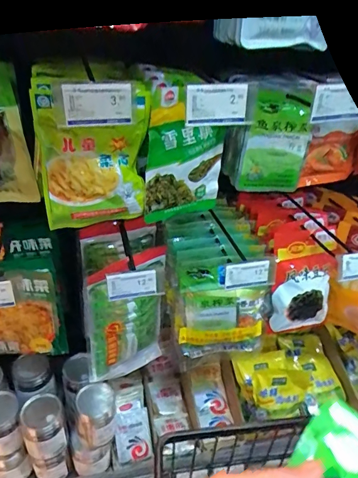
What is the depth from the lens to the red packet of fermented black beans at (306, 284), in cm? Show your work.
Edges: (296, 222), (288, 332)
Actual size across the line of sight ≈ 21.0 cm
Size in pixels = √((296 − 288)² + (332 − 222)²) = 110 px
Focal length ≈ 380 px
Distance = focal length × actual size / size in pixels = 380 × 21.0 / 110 = 72.5 cm
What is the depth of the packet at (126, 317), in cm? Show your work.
Edges: (125, 258), (120, 377)
Actual size across the line of sight ≈ 20.5 cm
Size in pixels = √((125 − 120)² + (377 − 258)²) = 119 px
Distance = focal length × actual size / size in pixels = 380 × 20.5 / 119 = 65.5 cm
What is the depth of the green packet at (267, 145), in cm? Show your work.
Edges: (286, 87), (265, 192)
Actual size across the line of sight ≈ 15.8 cm
Size in pixels = √((286 − 265)² + (192 − 87)²) = 107 px
Distance = focal length × actual size / size in pixels = 380 × 15.8 / 107 = 56.1 cm
